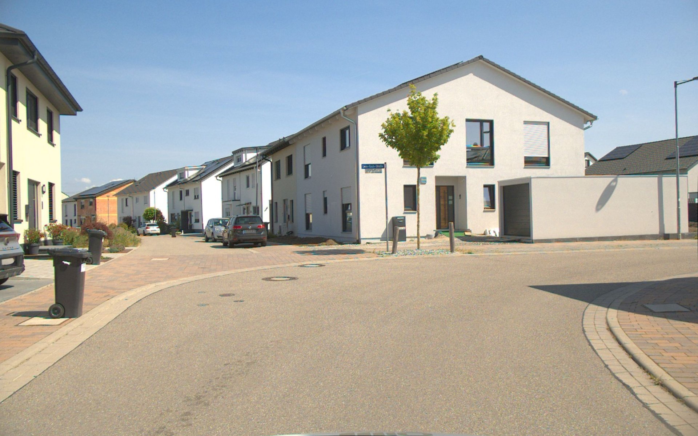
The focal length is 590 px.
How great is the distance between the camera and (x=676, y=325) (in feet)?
25.2

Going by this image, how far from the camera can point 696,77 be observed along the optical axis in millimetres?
23766

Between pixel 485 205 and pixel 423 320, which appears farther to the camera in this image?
pixel 485 205

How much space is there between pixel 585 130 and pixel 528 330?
26.2 meters

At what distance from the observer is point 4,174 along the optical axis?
16.7 meters

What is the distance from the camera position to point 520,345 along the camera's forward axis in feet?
22.3

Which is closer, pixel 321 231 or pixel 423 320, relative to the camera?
pixel 423 320

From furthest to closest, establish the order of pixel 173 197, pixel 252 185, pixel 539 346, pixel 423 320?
pixel 173 197 > pixel 252 185 > pixel 423 320 > pixel 539 346

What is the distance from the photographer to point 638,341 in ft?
22.6

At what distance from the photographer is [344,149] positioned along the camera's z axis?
29.3 m

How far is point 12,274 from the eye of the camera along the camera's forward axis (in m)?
11.0

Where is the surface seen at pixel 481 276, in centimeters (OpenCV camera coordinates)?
(292, 136, 1351)

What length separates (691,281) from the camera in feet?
40.0

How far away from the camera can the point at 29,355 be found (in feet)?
20.4

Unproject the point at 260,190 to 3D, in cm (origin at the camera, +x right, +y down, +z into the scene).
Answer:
(-833, -198, 5193)

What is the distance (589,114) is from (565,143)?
7.00 feet

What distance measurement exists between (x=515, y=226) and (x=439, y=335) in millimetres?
19414

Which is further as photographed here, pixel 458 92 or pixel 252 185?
pixel 252 185

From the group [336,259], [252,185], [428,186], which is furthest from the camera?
[252,185]

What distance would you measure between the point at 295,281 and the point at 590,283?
6.28 m

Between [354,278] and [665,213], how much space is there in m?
18.1

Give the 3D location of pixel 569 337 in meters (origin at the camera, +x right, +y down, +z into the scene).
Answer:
(2.65, 1.45, 7.24)

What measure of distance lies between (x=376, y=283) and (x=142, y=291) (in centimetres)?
469
